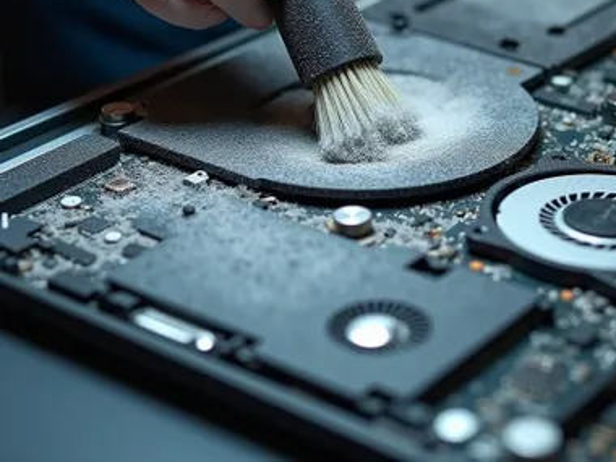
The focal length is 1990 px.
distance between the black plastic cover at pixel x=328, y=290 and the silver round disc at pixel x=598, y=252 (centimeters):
10.6
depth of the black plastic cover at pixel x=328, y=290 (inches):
28.4
